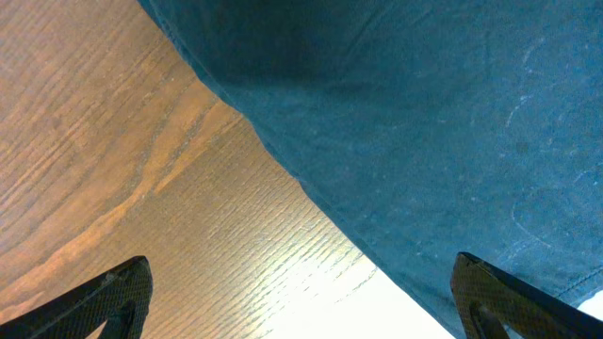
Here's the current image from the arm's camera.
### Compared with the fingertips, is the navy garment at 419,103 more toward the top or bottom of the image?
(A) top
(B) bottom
A

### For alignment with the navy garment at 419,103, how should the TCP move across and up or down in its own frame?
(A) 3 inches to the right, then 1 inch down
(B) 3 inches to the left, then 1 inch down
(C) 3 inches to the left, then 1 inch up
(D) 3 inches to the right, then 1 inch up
D

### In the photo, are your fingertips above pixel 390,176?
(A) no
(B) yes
A

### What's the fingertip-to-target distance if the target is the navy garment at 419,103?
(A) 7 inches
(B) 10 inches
A

